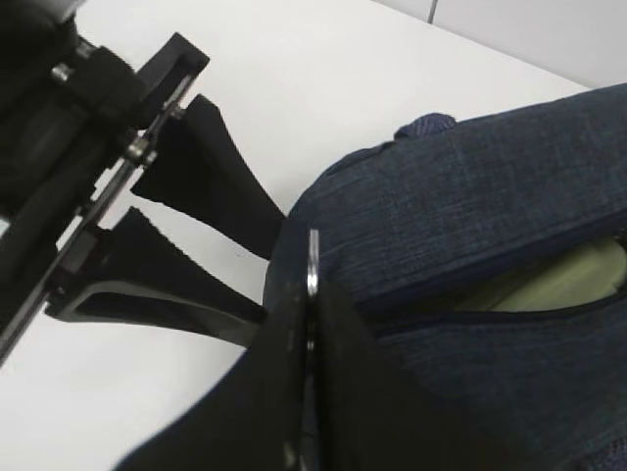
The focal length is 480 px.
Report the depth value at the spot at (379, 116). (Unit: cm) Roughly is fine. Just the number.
53
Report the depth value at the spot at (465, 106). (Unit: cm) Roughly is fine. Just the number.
54
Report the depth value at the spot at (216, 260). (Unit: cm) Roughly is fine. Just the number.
41
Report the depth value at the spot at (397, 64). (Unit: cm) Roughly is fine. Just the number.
60
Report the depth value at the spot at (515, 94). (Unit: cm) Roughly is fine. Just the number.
55
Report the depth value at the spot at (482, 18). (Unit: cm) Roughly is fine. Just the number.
61
